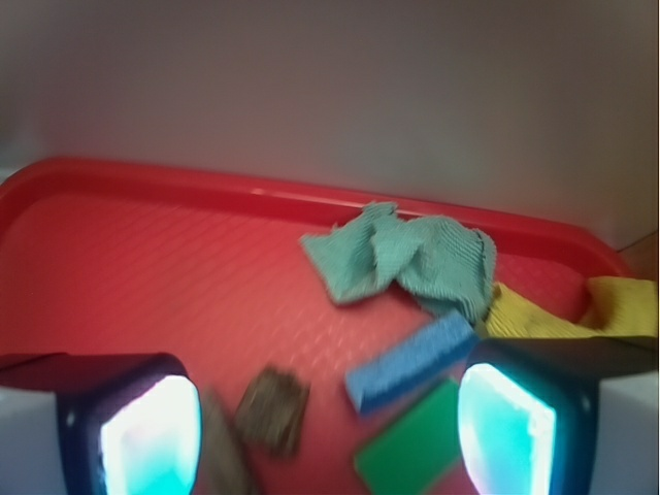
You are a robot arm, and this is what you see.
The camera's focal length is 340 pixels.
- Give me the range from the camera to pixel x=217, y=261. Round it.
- Looking through the camera, pixel x=217, y=261 is about 20 centimetres away.
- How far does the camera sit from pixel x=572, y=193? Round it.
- Pixel x=572, y=193 appears at a camera distance of 19 centimetres.
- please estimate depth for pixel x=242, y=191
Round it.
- Looking through the camera, pixel x=242, y=191 is about 21 centimetres away.
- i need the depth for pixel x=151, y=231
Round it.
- From the lens, pixel x=151, y=231 is about 21 centimetres away.
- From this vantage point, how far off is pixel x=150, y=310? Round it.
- The depth of pixel x=150, y=310 is 19 centimetres.
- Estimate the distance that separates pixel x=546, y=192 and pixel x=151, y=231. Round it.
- Pixel x=151, y=231 lies at a distance from pixel x=546, y=192 of about 24 centimetres.
